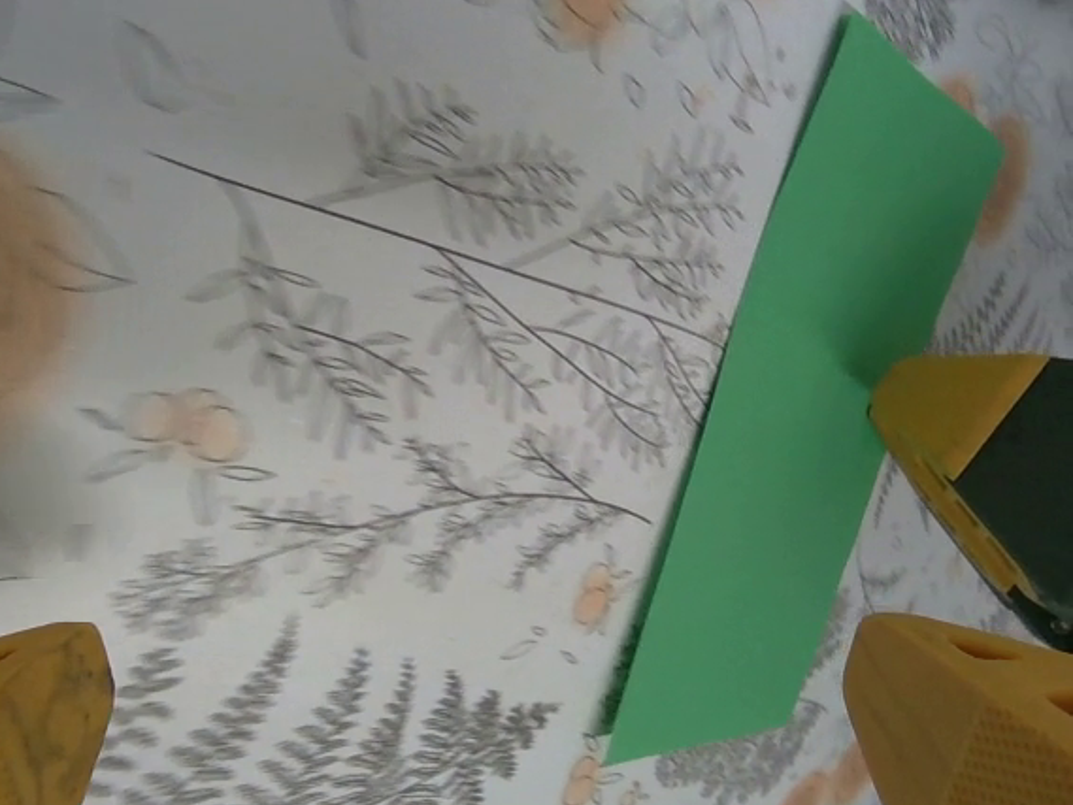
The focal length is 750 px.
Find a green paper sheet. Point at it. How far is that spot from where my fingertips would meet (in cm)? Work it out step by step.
Where the fingertips would meet: pixel (476, 657), depth ~ 9.3 cm
Green paper sheet: pixel (891, 174), depth ~ 20.3 cm
Forward = object depth - fingertip depth = 20.3 - 9.3 = 11.0 cm
Right of the fingertips ~ 11.7 cm
Down from the fingertips ~ -9.2 cm
Straight-line distance = sqrt(forward**2 + right**2 + down**2) = sqrt(11.0**2 + 11.7**2 + (-9.2)**2) = 18.5 cm
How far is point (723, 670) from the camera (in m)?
0.225
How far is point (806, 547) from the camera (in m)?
0.233
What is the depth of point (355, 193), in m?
0.121
